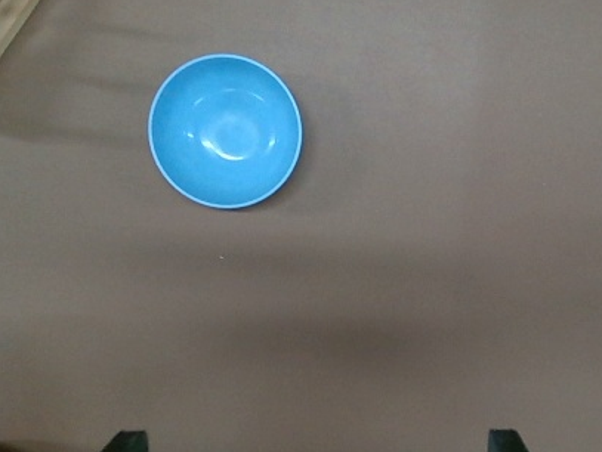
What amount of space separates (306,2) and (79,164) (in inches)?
10.69

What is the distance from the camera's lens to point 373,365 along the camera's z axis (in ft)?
1.943

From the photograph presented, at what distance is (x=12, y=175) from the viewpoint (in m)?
0.588

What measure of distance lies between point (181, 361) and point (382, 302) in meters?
0.217

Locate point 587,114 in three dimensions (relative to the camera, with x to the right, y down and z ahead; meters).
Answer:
(0.284, -0.111, 0.540)

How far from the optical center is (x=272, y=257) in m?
0.582

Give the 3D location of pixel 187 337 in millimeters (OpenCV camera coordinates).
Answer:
(-115, 115, 601)

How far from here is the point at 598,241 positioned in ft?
1.829

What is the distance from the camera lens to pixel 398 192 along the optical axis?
1.850 feet

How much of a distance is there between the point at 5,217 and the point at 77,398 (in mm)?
199

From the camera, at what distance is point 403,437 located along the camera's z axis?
602mm

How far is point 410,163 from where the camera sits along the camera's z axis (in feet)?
1.833

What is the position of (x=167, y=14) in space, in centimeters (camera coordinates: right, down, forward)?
(-12.5, -20.1, 55.4)

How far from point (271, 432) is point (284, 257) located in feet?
0.620

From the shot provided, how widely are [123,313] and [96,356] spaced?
55 millimetres

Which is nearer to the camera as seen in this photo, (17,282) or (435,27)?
(435,27)

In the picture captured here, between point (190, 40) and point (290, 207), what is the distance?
186 mm

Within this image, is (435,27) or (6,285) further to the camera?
(6,285)

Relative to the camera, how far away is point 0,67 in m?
0.572

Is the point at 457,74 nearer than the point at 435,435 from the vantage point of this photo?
Yes

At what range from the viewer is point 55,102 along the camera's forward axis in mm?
574
